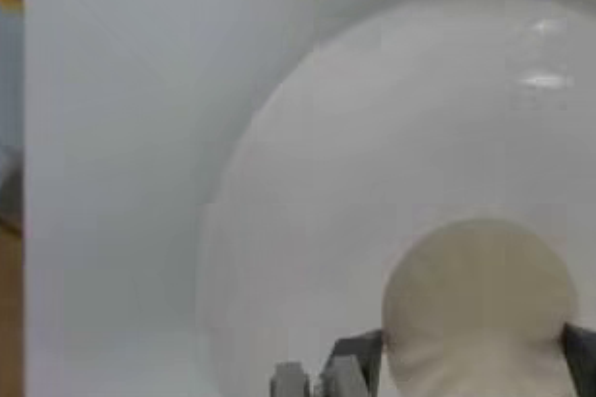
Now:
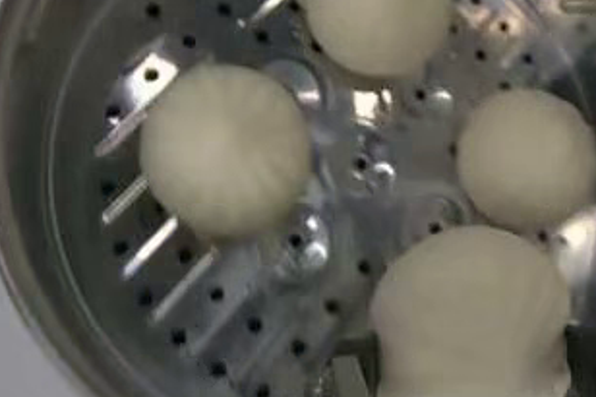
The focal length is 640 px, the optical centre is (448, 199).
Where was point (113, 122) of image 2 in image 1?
out of view
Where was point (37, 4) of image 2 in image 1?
out of view
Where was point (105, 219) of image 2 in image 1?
out of view
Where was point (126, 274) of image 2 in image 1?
out of view
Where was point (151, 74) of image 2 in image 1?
out of view
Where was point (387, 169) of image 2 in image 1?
out of view
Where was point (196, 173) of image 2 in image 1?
out of view
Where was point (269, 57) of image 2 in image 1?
out of view
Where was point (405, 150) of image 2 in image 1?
out of view
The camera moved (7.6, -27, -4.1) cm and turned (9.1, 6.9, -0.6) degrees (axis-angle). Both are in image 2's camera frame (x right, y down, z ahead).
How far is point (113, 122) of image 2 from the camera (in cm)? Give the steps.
In image 1: out of view, so can't triangulate
Depth by eye ≈ 29.8 cm
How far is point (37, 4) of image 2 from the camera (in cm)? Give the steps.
In image 1: out of view, so can't triangulate
Depth by eye ≈ 24.2 cm
